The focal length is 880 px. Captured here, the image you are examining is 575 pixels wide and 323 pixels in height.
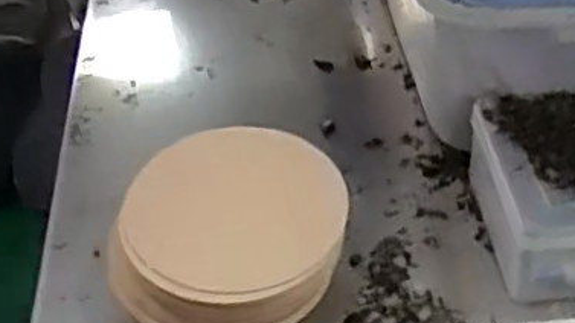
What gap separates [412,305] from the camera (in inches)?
22.70

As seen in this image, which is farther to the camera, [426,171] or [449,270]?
[426,171]

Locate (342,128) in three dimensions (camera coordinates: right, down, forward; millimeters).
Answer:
(44, -26, 702)

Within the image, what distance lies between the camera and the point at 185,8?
0.845 m

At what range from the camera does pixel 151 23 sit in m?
0.808

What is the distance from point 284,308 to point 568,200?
184mm

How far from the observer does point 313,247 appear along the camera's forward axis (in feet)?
1.703

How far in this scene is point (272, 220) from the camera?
534mm

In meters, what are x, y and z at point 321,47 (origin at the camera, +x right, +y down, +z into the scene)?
(0.030, -0.102, 0.789)

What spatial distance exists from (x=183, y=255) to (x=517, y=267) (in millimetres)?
206

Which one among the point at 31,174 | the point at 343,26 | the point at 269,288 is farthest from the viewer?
the point at 31,174

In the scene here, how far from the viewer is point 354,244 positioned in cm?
60.8

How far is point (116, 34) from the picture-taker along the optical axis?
800 mm

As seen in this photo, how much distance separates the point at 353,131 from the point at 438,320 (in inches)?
7.44

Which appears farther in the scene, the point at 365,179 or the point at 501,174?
the point at 365,179

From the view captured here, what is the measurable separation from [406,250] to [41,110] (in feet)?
2.930

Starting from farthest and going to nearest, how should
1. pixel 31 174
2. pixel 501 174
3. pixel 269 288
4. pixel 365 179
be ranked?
pixel 31 174 > pixel 365 179 > pixel 501 174 > pixel 269 288

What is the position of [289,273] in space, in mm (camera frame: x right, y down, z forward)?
(1, 65, 511)

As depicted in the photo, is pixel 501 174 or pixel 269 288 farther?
pixel 501 174

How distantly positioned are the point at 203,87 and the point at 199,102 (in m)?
0.014

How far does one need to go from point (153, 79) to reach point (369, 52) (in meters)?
0.191

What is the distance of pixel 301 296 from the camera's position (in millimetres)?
526

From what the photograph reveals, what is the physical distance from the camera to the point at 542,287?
0.563 m
